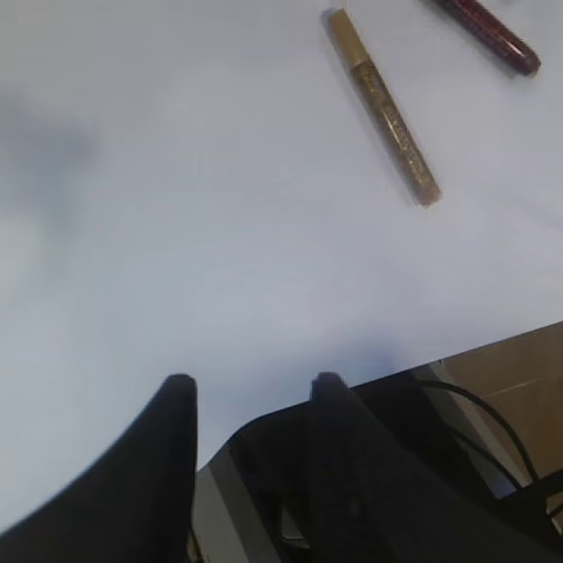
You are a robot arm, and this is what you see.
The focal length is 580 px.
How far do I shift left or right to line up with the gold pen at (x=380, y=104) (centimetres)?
right 7.8 cm

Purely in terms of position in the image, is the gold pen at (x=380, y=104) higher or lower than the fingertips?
higher

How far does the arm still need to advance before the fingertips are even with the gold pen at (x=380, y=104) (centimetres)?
25.9 cm

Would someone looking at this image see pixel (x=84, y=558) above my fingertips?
no

